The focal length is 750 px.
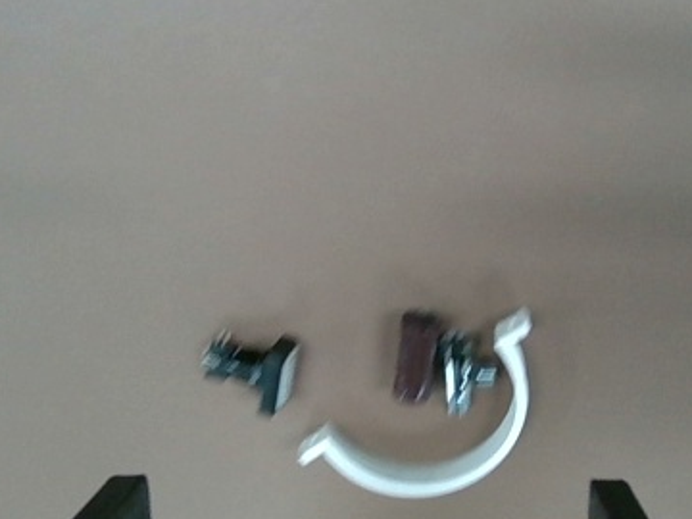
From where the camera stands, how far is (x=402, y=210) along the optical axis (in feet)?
1.66

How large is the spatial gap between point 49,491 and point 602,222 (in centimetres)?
48.0

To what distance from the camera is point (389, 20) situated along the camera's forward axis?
1.510 ft

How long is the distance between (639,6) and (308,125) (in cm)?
22.2

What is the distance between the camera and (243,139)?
1.636 feet

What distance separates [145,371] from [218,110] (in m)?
0.21

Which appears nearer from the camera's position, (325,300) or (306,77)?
(306,77)

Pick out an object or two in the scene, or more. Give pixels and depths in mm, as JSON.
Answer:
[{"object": "clip", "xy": [256, 368], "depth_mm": 543}, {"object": "curved strip", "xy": [456, 475], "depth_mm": 566}]

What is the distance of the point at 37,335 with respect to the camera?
571mm

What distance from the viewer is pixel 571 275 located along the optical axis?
1.675 ft

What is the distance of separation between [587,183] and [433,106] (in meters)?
0.12

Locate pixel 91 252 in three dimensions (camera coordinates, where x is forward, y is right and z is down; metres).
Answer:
(0.541, -0.178, -0.005)

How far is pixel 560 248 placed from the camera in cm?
50.4

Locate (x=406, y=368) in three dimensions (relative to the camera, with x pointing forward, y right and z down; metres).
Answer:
(0.528, 0.043, 0.076)

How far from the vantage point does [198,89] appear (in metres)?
0.49

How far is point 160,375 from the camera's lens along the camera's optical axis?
574mm

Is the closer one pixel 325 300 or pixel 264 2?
pixel 264 2

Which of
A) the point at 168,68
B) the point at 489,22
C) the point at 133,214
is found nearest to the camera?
the point at 489,22
